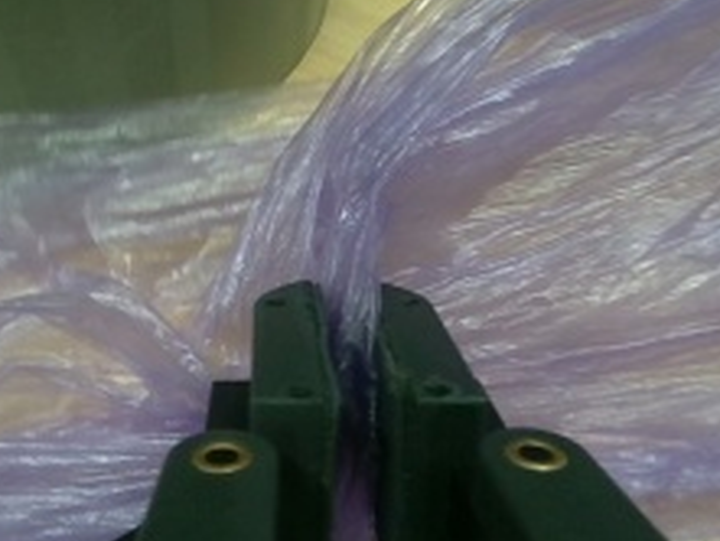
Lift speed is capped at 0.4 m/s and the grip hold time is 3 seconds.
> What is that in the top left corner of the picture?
A greenish object with a rounded corner
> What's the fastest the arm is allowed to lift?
0.4 m/s
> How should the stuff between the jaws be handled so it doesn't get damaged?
Pull it gently so it doesn't tear
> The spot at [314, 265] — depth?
Seen from the camera, the spot at [314, 265] lies at a depth of 12.5 centimetres.
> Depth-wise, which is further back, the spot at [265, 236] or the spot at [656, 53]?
Measured from the camera, the farther of the spot at [265, 236] and the spot at [656, 53] is the spot at [656, 53].
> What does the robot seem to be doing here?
It seems to be gripping and pulling up some thin, crinkly plastic.
